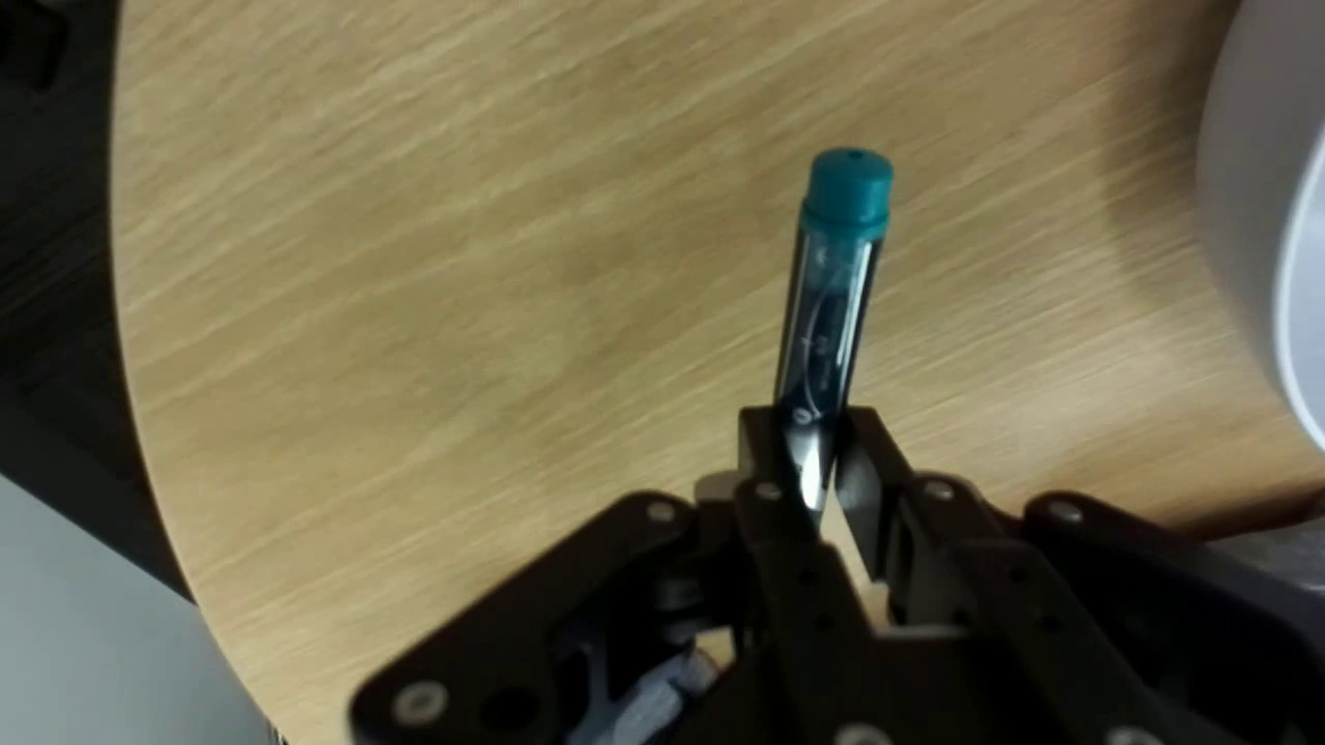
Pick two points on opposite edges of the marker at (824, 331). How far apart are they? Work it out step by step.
Physical span ≈ 1.5 cm
Endpoints: (784, 322), (858, 339)
Span in pixels = √((858 − 784)² + (339 − 322)²) = 76 px
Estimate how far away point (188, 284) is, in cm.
19.6
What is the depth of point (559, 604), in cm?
9.8
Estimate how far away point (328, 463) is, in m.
0.234
